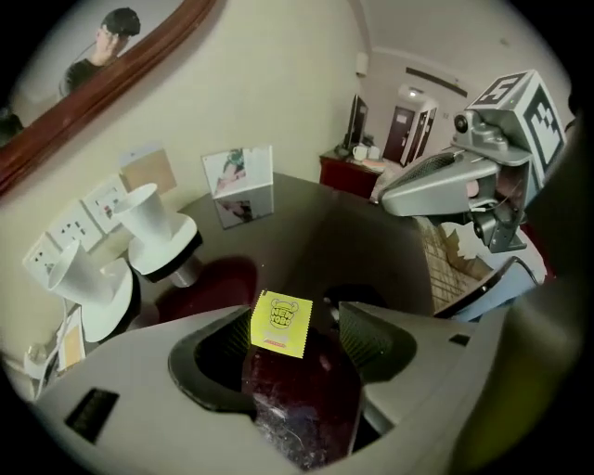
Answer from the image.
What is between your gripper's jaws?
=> A small yellow square packet with a dark cartoon-like design is between the jaws.
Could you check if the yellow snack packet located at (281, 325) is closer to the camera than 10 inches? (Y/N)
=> Y
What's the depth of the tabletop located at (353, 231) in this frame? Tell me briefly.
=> The distance between the lens and the tabletop located at (353, 231) is 10.3 inches.
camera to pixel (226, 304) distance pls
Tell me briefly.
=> From the viewpoint of this photo, pixel (226, 304) is 6.0 inches away.
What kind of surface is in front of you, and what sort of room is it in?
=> It's a dark, glossy tabletop in what looks like a hotel room.
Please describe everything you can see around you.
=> A yellow square packet sits between my gripper's jaws over a dark, shiny table. To the left, two white cups lie tilted on saucers near some wall sockets, with a folded card standing farther back and a framed mirror above showing a person. On the right is another gripper with black-and-white markers, and beyond it the room extends to a cabinet and a doorway.
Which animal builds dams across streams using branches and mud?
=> The beaver
